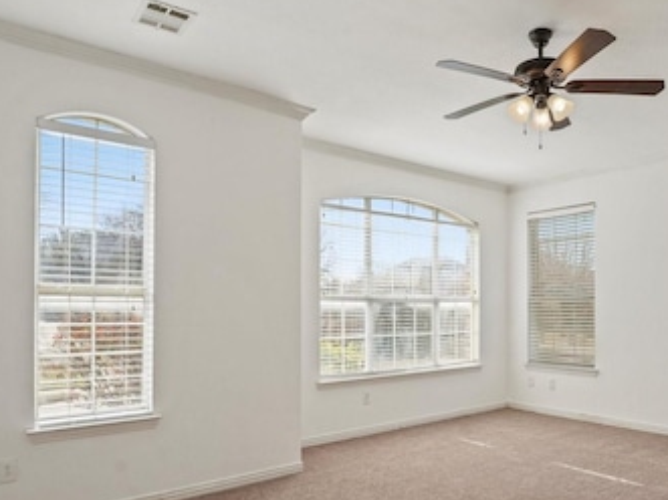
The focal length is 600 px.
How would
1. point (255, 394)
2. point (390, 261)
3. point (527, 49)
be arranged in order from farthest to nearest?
point (390, 261)
point (255, 394)
point (527, 49)

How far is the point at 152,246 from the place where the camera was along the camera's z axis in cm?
404

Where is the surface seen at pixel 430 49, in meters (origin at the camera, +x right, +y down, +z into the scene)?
(0.58, -1.14, 3.52)

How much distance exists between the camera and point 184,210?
4.18m

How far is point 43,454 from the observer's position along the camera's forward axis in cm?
358

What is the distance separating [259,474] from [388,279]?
241 centimetres

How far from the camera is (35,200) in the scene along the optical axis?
369 cm

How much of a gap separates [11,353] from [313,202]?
273 cm

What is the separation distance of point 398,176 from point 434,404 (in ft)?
7.91

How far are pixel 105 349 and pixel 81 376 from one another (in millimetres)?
196

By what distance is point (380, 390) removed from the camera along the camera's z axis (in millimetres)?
5787

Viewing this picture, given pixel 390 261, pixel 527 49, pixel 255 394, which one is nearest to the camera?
pixel 527 49

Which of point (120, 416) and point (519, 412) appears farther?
point (519, 412)

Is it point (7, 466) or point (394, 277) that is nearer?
point (7, 466)

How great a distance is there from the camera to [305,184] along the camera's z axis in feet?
18.2

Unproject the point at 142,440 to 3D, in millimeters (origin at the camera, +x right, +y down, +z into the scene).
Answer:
(-1157, 1196, 3893)

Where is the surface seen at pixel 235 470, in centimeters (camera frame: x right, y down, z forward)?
(-66, 154, 421)

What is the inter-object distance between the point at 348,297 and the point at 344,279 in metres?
0.17

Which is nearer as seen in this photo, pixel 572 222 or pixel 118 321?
pixel 118 321

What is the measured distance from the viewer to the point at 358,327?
575 centimetres

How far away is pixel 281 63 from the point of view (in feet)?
12.9

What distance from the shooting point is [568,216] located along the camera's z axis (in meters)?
6.40

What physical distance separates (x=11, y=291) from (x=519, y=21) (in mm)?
3052
